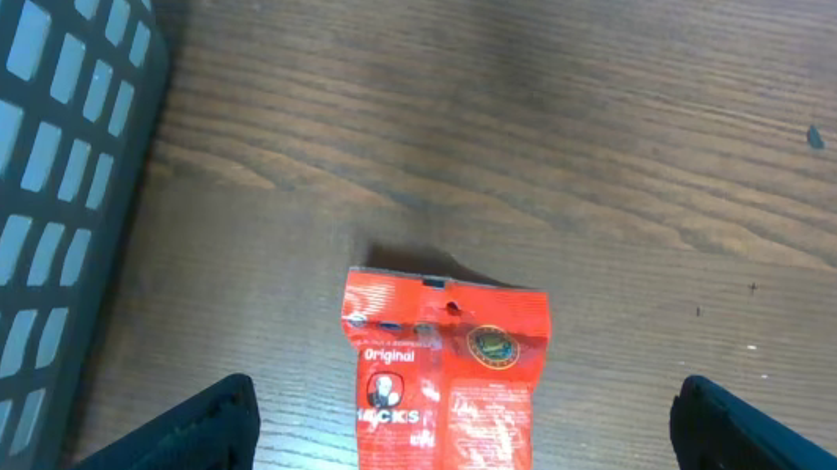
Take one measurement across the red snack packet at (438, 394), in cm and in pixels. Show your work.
Actual size ~ 8.6 cm
Endpoints: (357, 385), (530, 406)
Size in pixels = sqrt((530 - 357)**2 + (406 - 385)**2) = 174 px
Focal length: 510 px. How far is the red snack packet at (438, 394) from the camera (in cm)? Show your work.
Distance from the camera = focal length * actual size / size in pixels = 510 * 8.6 / 174 = 25.2 cm
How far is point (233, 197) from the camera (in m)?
0.291
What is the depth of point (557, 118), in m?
0.313
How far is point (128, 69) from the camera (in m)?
0.252
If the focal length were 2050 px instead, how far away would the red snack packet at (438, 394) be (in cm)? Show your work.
Distance from the camera = focal length * actual size / size in pixels = 2050 * 8.6 / 174 = 101.3 cm
